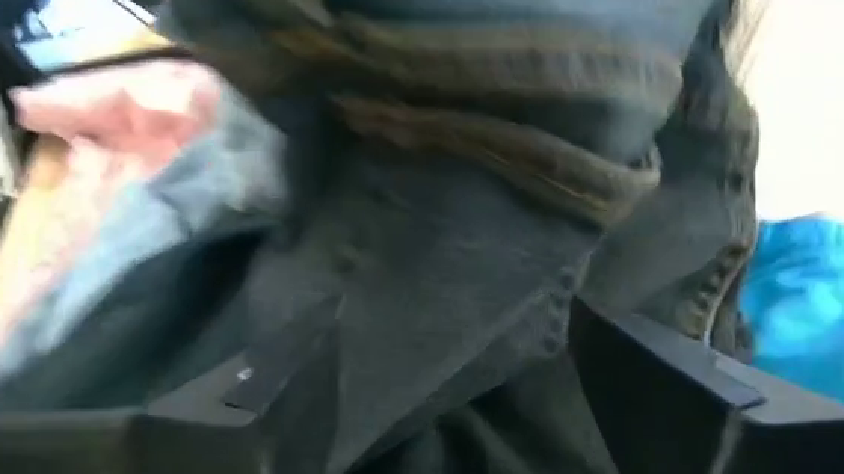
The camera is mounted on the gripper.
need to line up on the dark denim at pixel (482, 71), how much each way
right 0 cm / up 5 cm
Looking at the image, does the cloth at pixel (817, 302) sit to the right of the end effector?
yes
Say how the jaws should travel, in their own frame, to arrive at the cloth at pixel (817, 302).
right 19 cm / down 7 cm / forward 13 cm
